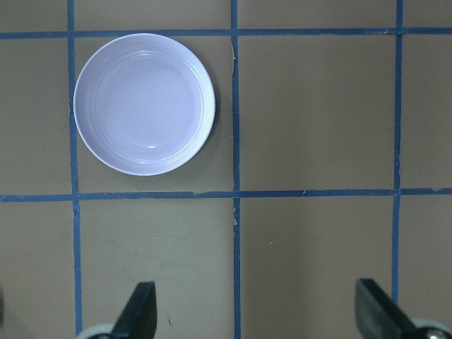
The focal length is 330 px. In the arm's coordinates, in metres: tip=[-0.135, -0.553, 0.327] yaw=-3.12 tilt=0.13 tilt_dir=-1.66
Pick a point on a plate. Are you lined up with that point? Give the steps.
Plate: at (145, 95)
Where the gripper would land: (235, 211)
Offset right in the picture ≈ -0.131 m
Offset up in the picture ≈ 0.176 m
Picture right, in the arm's axes = (cos(yaw), sin(yaw)) = (cos(-3.12), sin(-3.12)) = (-1.000, -0.022)
Picture up, in the arm's axes = (-sin(yaw), cos(yaw)) = (0.022, -1.000)
Move = offset right × picture right + offset up × picture up = -0.131 × (-1.000, -0.022) + 0.176 × (0.022, -1.000) = (0.135, -0.173) m
Goal = tip + move = (-0.135, -0.553) + (0.135, -0.173) = (0.000, -0.726) m
Length of the move = √(0.135² + (-0.173)²) = 0.219 m
Lined up (within 0.02 m)? 0.219 ≥ 0.02, so no
